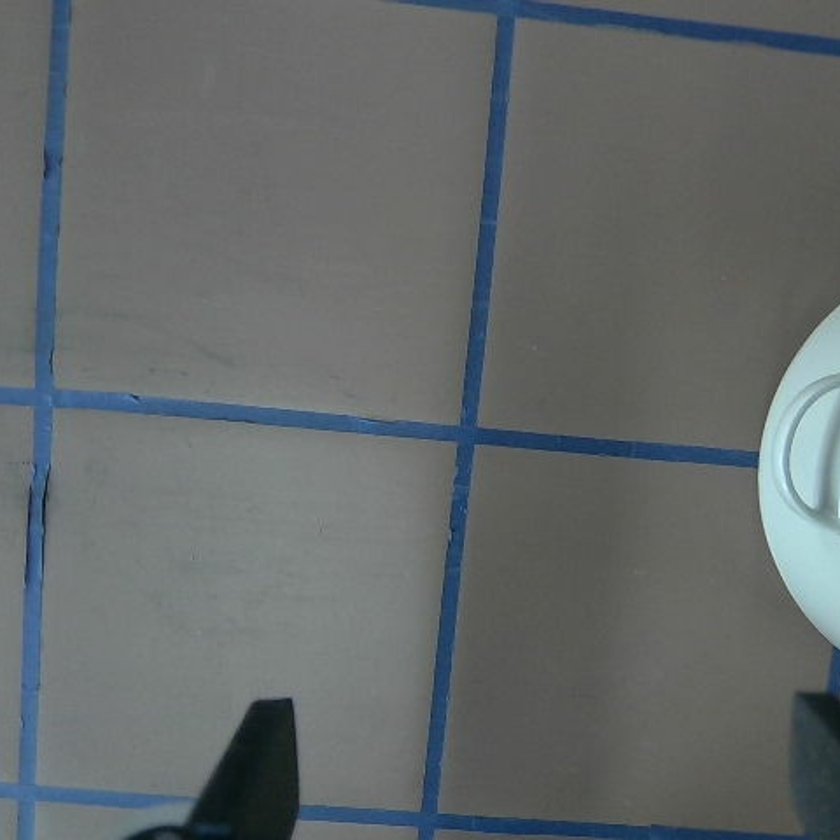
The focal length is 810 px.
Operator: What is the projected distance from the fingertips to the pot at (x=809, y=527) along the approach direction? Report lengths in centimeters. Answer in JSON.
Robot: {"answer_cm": 22.2}
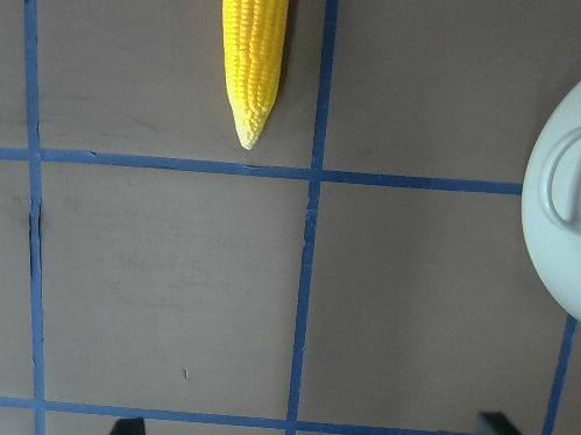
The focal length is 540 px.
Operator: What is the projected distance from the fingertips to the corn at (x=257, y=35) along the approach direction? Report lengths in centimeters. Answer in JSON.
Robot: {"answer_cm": 24.5}
